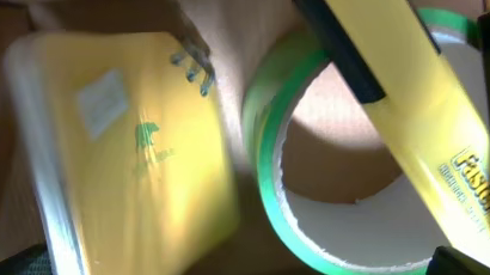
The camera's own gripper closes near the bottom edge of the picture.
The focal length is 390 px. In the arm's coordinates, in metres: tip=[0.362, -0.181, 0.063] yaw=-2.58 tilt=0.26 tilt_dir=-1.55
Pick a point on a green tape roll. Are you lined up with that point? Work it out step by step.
Green tape roll: pixel (366, 242)
Going straight down, the gripper lands at: (215, 171)
Offset right in the image ≈ 0.050 m
Offset up in the image ≈ -0.015 m
Image right, in the arm's axes = (cos(yaw), sin(yaw)) = (cos(-2.58), sin(-2.58)) = (-0.846, -0.533)
Image up, in the arm's axes = (-sin(yaw), cos(yaw)) = (0.533, -0.846)
Move = offset right × image right + offset up × image up = 0.050 × (-0.846, -0.533) + (-0.015) × (0.533, -0.846) = (-0.050, -0.014) m
Target = tip + move = (0.362, -0.181) + (-0.050, -0.014) = (0.312, -0.195) m
Length of the move = √((-0.050)² + (-0.014)²) = 0.052 m
Lined up (within 0.02 m)? 0.052 ≥ 0.02, so no
